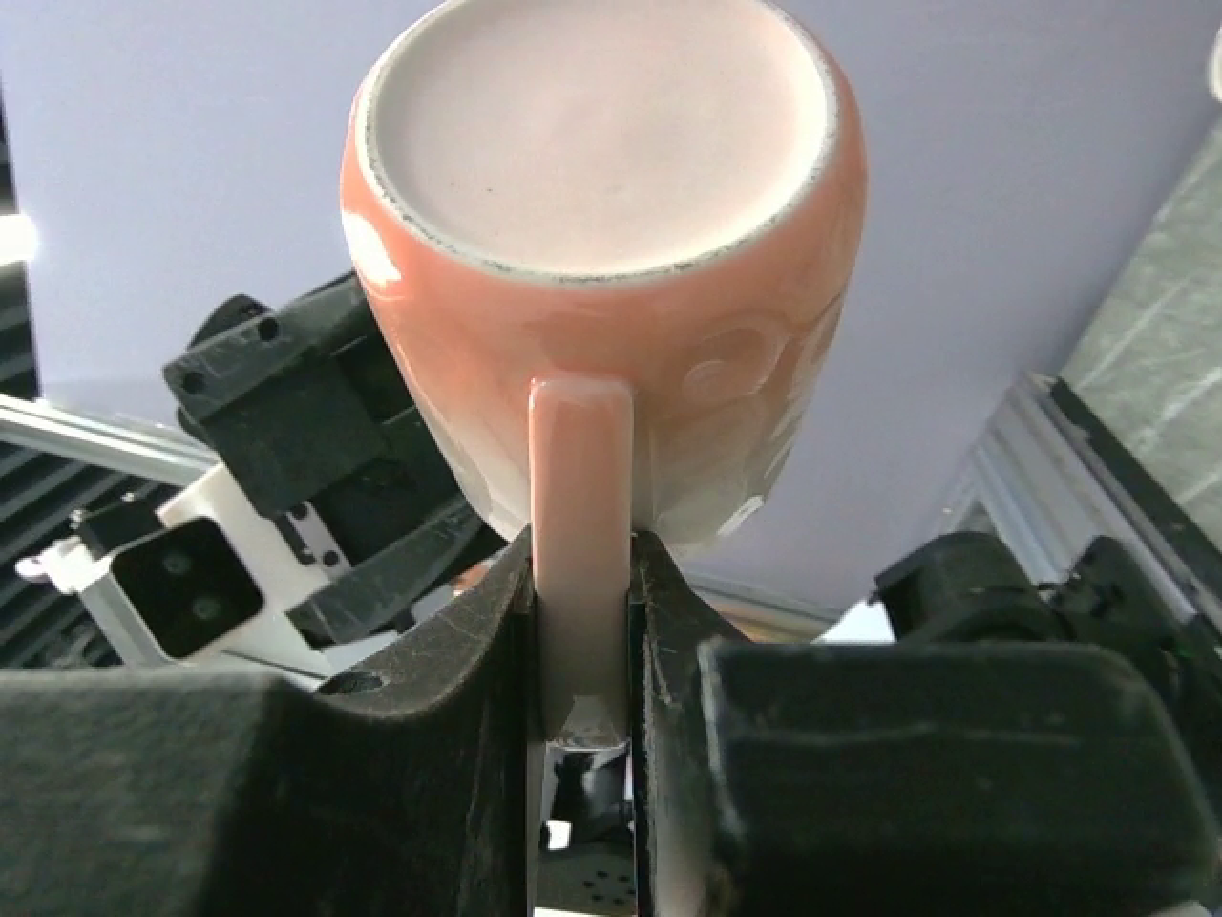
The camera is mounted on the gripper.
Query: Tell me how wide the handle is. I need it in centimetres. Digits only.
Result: 1.4
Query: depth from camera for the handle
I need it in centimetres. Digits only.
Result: 11.0
